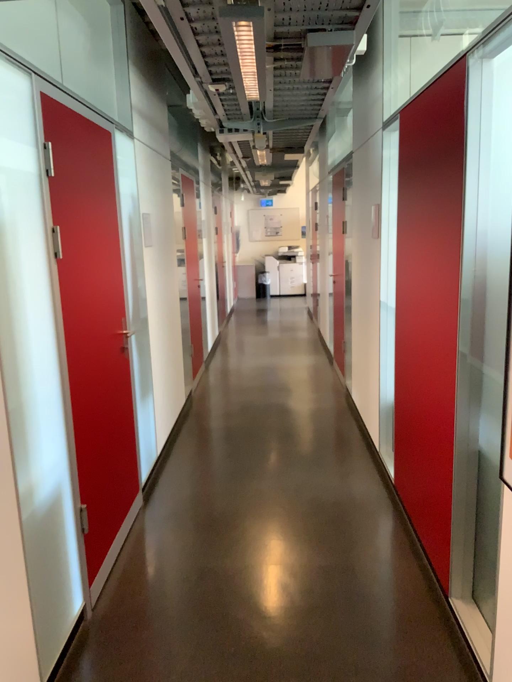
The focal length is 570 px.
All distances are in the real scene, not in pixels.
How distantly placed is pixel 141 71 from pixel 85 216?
1496 mm

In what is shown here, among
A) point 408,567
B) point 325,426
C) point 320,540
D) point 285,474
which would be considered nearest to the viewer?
point 408,567

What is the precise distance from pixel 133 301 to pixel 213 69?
1421 millimetres

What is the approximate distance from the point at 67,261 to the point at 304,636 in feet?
5.76

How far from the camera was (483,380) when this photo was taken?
6.75 feet

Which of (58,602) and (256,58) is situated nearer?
(58,602)

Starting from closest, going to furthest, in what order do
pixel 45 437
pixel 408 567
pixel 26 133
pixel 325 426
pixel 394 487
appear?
pixel 26 133, pixel 45 437, pixel 408 567, pixel 394 487, pixel 325 426

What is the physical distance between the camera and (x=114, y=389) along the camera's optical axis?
291cm

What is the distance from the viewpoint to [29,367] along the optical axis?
1880 millimetres

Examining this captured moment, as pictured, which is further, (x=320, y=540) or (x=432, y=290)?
(x=320, y=540)

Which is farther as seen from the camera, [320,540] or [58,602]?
[320,540]

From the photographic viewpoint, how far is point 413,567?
8.65 feet

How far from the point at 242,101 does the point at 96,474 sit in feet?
7.14

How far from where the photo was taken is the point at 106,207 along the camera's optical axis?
284 cm

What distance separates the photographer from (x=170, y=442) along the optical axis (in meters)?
4.32

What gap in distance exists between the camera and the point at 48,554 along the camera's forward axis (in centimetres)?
201

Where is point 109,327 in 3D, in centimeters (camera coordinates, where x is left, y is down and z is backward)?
(73, -3, -284)

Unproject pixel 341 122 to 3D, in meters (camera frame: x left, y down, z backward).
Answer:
(-0.75, -1.83, -4.92)

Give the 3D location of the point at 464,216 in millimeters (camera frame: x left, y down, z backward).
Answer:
(-757, -427, -2062)

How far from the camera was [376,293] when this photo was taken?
3.74 metres

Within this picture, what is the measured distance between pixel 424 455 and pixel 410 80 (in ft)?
7.05

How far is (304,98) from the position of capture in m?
3.23

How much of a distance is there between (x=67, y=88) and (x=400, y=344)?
7.90 feet
